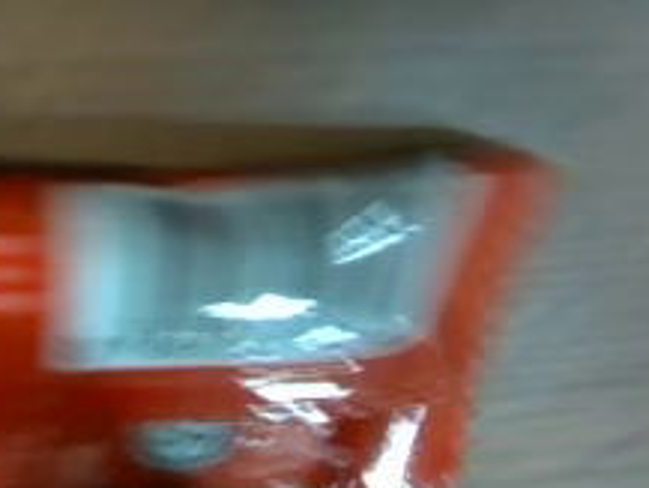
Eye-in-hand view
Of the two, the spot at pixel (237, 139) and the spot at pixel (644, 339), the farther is the spot at pixel (644, 339).
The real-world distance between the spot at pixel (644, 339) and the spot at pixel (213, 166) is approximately 5.3 centimetres.
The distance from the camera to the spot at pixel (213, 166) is 7.6 centimetres.
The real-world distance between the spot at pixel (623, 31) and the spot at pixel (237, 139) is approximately 3.2 centimetres.
